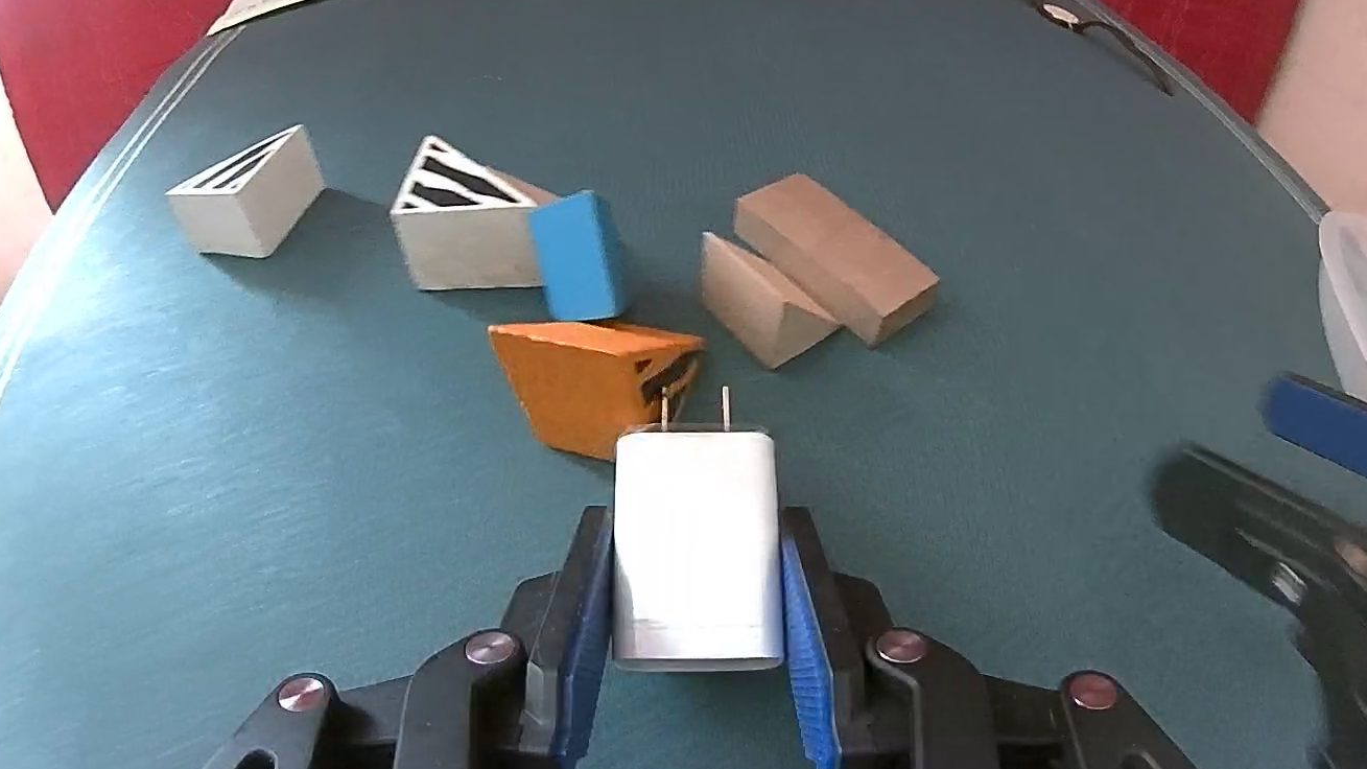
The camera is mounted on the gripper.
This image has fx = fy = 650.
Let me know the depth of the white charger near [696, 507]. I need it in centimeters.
The distance between the lens and the white charger near [696, 507] is 11.2 centimeters.
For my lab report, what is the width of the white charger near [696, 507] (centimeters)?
A grasp on the white charger near [696, 507] requires a jaw opening of about 2.9 centimeters.
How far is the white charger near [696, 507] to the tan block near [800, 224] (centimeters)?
The segment joining the white charger near [696, 507] and the tan block near [800, 224] has a length of 10.3 centimeters.
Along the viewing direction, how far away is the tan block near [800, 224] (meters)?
The distance between the lens and the tan block near [800, 224] is 0.185 meters.
